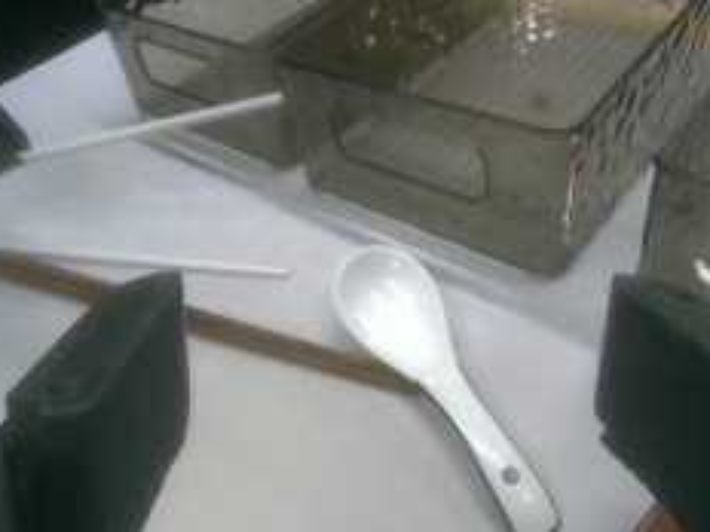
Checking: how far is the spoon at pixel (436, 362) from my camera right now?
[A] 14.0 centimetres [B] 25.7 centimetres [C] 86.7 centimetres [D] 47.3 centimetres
[B] 25.7 centimetres
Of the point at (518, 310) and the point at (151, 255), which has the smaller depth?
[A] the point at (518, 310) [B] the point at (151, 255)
[A] the point at (518, 310)
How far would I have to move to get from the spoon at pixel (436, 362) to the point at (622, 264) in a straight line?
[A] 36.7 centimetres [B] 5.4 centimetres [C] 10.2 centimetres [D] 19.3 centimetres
[C] 10.2 centimetres
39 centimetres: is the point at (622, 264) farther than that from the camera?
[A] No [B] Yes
[A] No
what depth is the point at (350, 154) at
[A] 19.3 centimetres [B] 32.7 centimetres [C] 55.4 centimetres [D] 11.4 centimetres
[B] 32.7 centimetres
